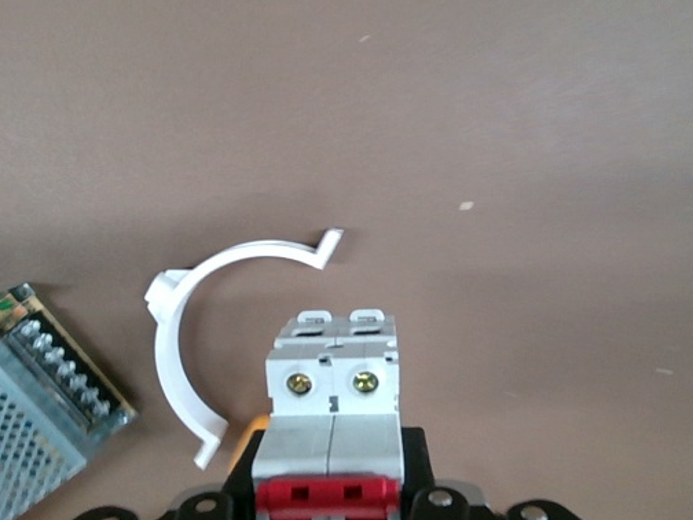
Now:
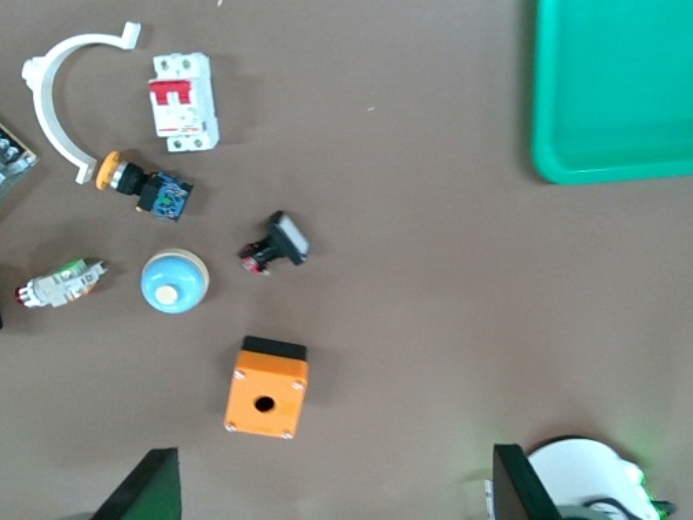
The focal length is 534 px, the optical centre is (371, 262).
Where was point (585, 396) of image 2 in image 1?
out of view
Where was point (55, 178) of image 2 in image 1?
[159, 451]
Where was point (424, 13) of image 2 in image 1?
out of view
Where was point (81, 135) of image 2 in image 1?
[212, 384]
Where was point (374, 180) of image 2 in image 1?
[651, 474]
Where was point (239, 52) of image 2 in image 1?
[481, 278]
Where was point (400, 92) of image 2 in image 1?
out of view
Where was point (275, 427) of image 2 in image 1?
out of view
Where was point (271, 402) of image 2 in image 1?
out of view
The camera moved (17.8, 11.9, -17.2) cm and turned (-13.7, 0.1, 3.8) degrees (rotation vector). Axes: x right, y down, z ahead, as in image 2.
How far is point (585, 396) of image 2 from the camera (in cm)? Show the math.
Same point in image 1: out of view, so can't triangulate
Depth ≈ 64.1 cm
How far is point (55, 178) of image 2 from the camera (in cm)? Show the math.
Same point in image 1: (159, 451)
Lens distortion: small
Corrected for the turn = (159, 451) rotated by (13.7, -0.1, -3.8) degrees = (178, 329)
Parallax in y = 329 − 178 = 151 px
Pixels from centre = 329 − 262 = 67 px
Depth = (focal length × move down − pixels from centre × move ahead) ÷ parallax = (534 × 11.9 − 67 × (-17.2)) ÷ 151 = (6354.6 − (-1152.4)) ÷ 151 = 7507 ÷ 151 = 49.7 cm
